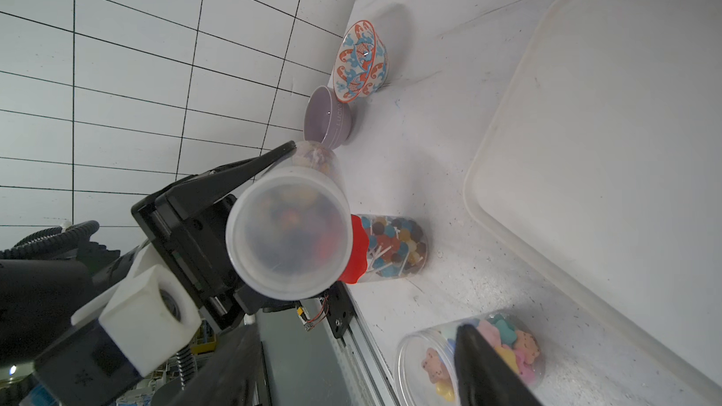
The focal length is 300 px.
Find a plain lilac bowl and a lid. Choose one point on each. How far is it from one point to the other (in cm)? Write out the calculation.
Plain lilac bowl: at (336, 117), depth ≈ 50.5 cm
Lid: at (289, 229), depth ≈ 13.0 cm
Gap in the image plane ≈ 10.9 cm
Depth gap = 50.5 - 13.0 = 37.5 cm
Distance = √(gap in the image plane² + depth gap²) = √(10.9² + 37.5²) = 39.1 cm
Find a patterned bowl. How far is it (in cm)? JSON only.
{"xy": [360, 42], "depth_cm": 50.3}
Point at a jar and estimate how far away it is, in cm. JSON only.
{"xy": [425, 369], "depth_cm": 23.9}
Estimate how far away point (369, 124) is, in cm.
51.6
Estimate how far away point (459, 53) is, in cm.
36.8
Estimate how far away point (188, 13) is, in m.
0.527
